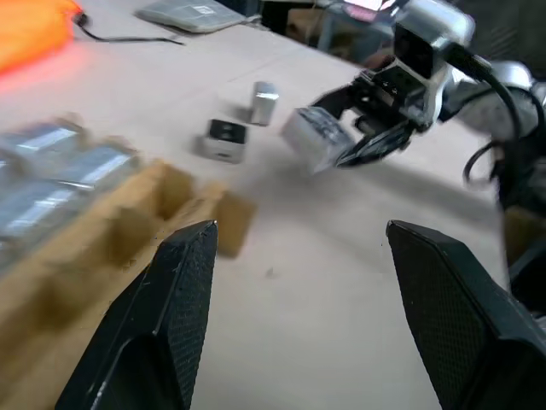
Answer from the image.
Q: What's the distance to the cardboard divider tray @ (x=111, y=231) from the camera position?
A: 18.6 centimetres
Q: What's the depth to the point at (x=145, y=200)?
A: 21.8 centimetres
Q: The point at (x=453, y=19) is it farther from camera than the point at (x=220, y=159)? Reply YES or NO.
A: NO
Q: Estimate the true distance between the point at (x=475, y=217) and the cardboard divider tray @ (x=111, y=231).
A: 34.9 centimetres
Q: Work out how far the point at (x=438, y=266) is from the camera's viewpoint.
A: 7.4 centimetres
